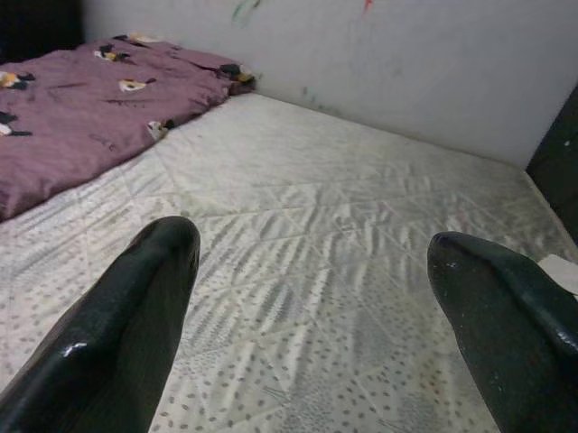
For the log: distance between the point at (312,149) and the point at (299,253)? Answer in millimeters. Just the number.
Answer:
483
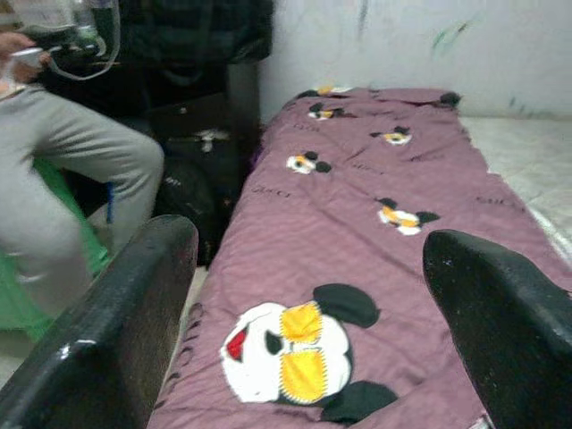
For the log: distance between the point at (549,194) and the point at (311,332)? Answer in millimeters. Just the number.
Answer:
744
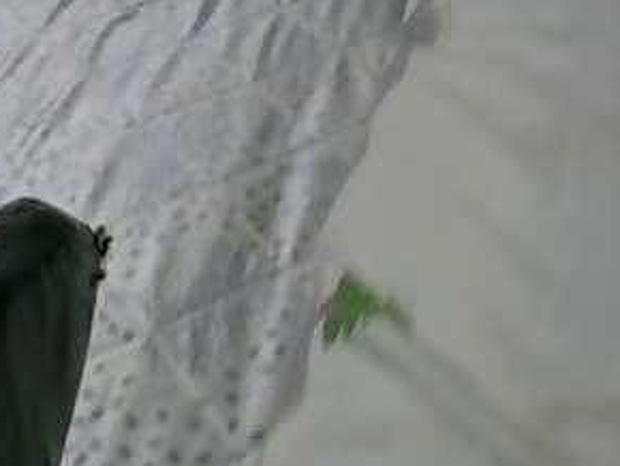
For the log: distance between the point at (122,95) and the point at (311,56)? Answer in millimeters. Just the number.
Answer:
165
